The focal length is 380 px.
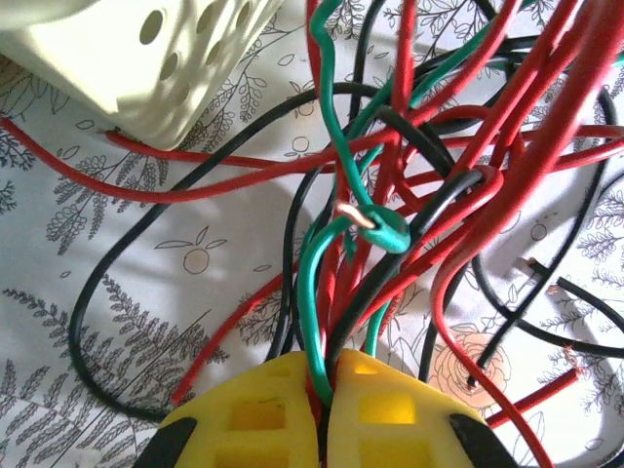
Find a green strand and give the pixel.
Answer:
(312, 293)

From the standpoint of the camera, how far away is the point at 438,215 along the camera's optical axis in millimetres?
74

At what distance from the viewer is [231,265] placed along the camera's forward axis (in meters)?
0.124

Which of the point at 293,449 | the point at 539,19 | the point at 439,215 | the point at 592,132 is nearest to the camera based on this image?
the point at 293,449

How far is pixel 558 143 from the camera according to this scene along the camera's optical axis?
0.161ft

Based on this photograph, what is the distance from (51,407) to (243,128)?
0.106 metres

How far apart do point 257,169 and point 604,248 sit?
127 millimetres

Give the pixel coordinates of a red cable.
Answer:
(196,190)

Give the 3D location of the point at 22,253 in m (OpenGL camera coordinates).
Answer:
(-0.092, -0.006, -0.118)

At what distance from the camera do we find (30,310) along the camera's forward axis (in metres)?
0.117

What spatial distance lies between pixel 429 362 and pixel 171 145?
0.108 meters

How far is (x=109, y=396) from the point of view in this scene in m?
0.117

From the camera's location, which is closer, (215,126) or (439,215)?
(439,215)

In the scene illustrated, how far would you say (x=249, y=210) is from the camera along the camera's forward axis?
0.413 feet

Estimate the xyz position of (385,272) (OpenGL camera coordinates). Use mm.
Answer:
(13, -7, -72)

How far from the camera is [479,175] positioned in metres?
0.075

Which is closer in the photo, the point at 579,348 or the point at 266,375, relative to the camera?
the point at 266,375

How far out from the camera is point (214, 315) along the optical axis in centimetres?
12.2
